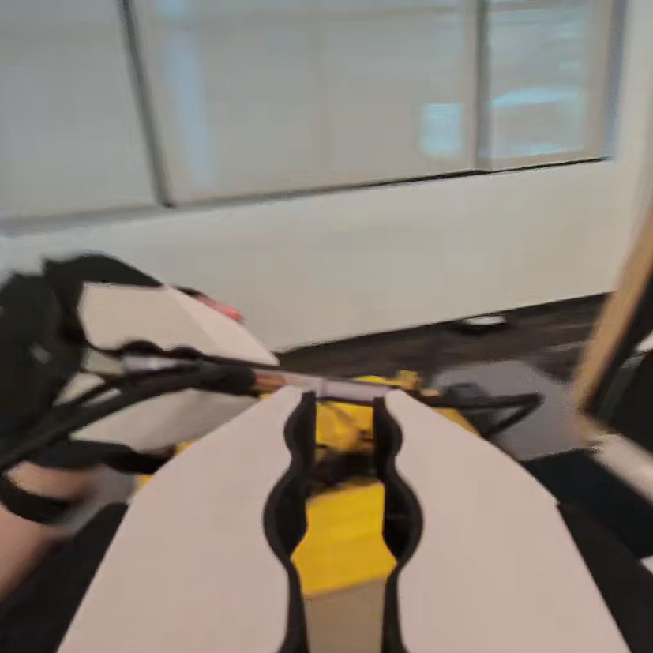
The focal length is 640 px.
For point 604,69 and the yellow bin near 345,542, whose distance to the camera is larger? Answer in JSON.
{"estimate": "point 604,69"}
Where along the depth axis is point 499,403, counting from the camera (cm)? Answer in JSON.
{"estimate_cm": 67.0}
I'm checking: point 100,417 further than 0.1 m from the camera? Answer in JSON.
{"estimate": true}
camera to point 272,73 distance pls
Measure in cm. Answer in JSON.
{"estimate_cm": 298.5}
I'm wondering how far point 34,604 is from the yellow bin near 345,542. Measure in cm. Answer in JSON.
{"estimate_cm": 44.0}
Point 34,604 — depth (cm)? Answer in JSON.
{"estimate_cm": 7.6}
